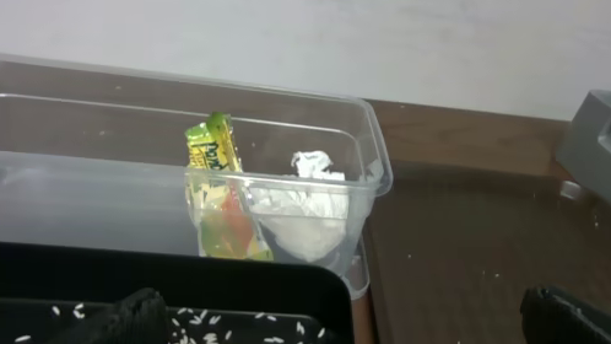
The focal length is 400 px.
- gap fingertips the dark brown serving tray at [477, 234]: 318 mm
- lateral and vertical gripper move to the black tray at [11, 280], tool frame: 206 mm to the left; 100 mm down
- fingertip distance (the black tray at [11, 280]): 258 mm
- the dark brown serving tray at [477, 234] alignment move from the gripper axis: 130 mm to the right; 155 mm down
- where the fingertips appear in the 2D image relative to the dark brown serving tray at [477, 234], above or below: below
